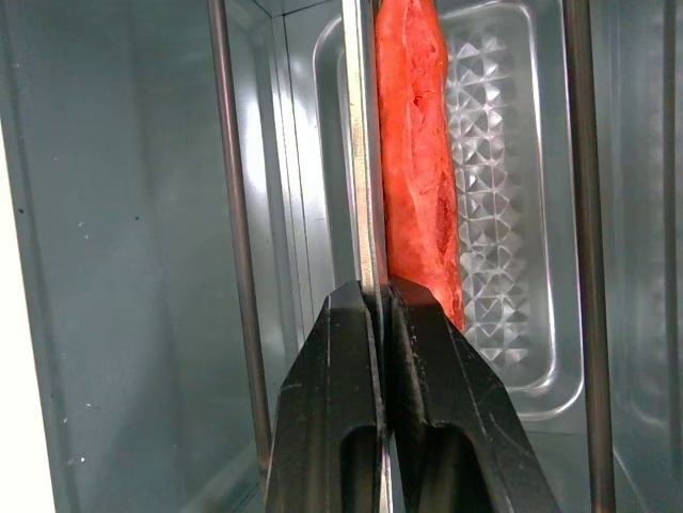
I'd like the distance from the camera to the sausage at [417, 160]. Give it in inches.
The depth of the sausage at [417, 160] is 3.6 inches.
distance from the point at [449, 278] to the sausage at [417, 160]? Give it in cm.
The point at [449, 278] and the sausage at [417, 160] sit about 2.7 centimeters from each other.
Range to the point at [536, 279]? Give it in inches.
The depth of the point at [536, 279] is 8.9 inches.
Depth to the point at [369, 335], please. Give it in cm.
From the lens, the point at [369, 335] is about 6.9 centimeters away.
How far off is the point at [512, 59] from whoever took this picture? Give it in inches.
The z-distance from the camera to the point at [512, 59] is 8.7 inches.
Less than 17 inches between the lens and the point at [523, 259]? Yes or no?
yes
